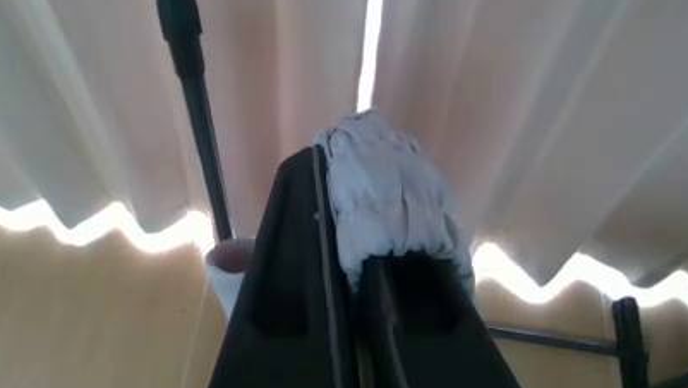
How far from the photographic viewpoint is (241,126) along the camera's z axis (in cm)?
81.7

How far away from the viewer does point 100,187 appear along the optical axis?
3.567 ft

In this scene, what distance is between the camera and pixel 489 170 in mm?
823

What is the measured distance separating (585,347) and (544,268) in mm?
216

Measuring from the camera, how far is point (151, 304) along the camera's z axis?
113.0cm

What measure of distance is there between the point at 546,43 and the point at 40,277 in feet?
3.515

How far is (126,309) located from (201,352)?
0.187 meters

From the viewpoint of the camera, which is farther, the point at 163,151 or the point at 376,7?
the point at 163,151

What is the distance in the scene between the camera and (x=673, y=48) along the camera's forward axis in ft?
1.938

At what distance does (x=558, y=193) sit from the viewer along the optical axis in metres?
0.845

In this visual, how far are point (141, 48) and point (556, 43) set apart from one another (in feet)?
1.681

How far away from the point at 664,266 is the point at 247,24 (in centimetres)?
78.6

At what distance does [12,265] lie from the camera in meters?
1.144

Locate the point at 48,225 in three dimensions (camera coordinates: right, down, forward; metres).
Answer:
(-0.669, 0.072, 1.196)

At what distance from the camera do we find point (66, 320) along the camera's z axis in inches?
43.34

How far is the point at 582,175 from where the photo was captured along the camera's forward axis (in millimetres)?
800

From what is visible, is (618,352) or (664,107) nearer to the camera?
(664,107)

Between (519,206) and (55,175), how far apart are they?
2.700 ft

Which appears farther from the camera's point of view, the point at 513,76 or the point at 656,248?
the point at 656,248

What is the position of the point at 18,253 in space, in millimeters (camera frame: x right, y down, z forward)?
(-720, 131, 1157)

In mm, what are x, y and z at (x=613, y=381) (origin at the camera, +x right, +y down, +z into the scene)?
(518, 364, 1122)
